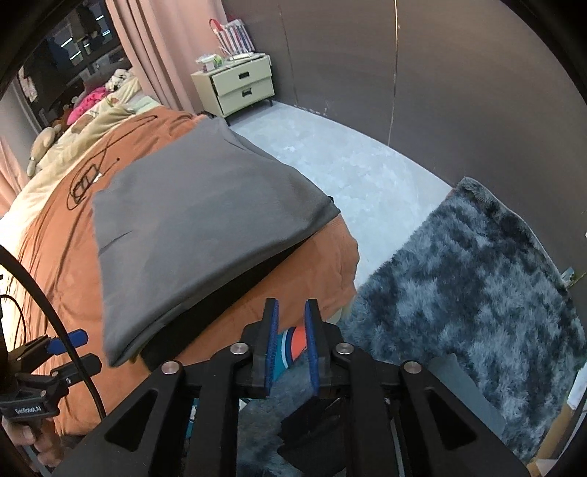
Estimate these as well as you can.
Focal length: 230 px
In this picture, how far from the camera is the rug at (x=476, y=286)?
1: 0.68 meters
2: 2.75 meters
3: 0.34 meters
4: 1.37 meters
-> 1
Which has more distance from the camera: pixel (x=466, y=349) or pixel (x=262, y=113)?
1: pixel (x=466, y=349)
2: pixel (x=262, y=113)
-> 2
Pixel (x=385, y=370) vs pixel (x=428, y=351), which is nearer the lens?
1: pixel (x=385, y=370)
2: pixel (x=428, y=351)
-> 1
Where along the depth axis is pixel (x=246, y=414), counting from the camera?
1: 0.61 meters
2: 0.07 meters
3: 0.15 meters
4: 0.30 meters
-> 1
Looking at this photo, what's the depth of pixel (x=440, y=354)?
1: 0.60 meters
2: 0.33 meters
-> 1
